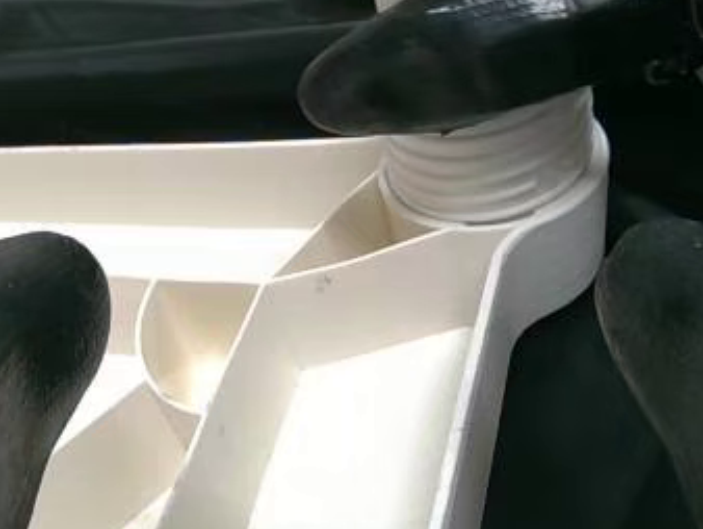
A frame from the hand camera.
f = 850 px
farther from viewpoint pixel x=552, y=290 vs pixel x=46, y=198: pixel x=46, y=198
pixel x=439, y=157–pixel x=525, y=46 distance: 4.1 centimetres
point-to-point distance pixel x=552, y=290–pixel x=46, y=198: 16.3 centimetres
